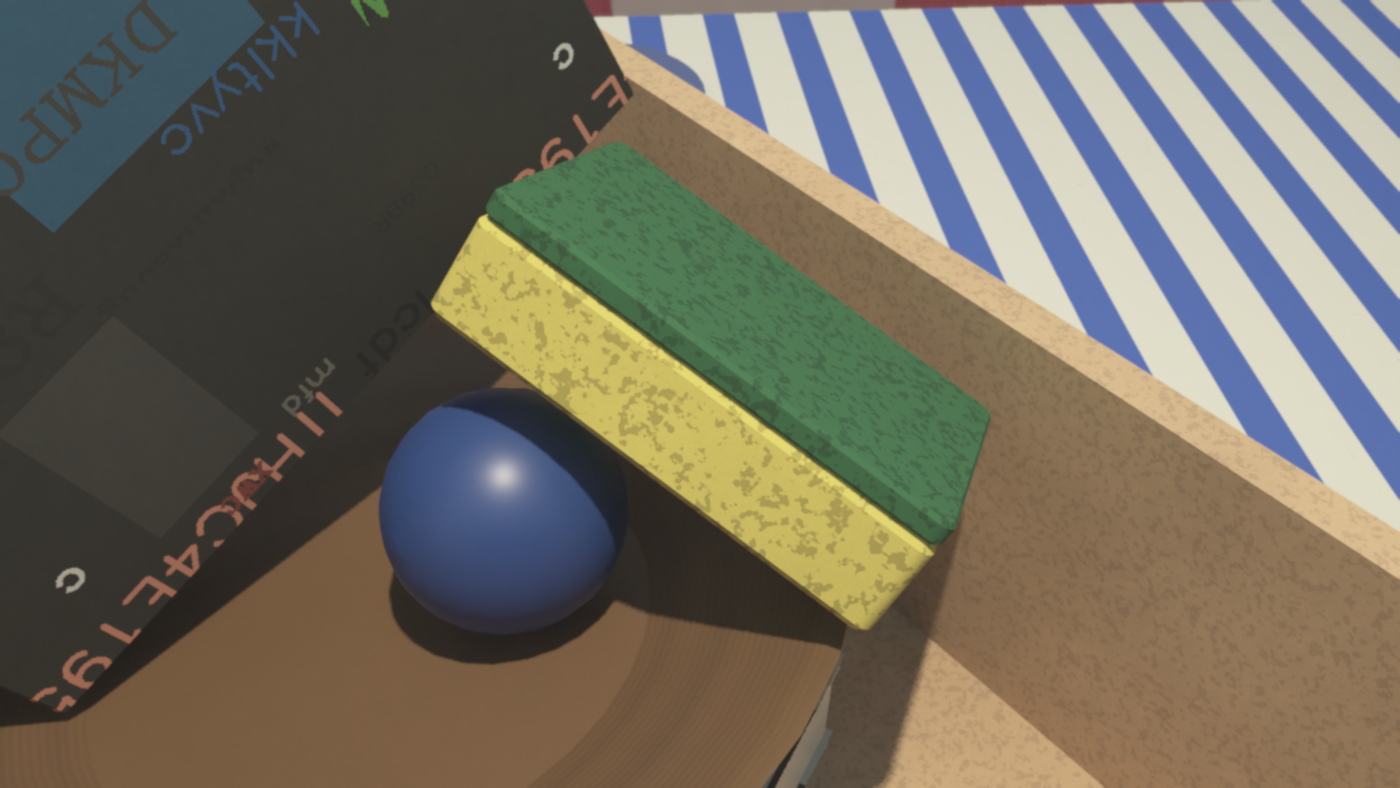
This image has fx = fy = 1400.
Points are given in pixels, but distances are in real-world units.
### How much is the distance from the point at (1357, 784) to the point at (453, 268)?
21.8 cm

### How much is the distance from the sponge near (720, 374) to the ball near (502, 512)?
5.9 cm

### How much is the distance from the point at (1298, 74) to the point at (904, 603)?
41.0 cm

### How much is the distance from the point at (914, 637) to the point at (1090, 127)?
31.6 cm

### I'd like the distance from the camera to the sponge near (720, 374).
26.7 cm

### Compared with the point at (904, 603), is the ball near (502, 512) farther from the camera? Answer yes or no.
no

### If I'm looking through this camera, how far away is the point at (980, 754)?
37.3 cm

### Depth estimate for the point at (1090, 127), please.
62.7 cm

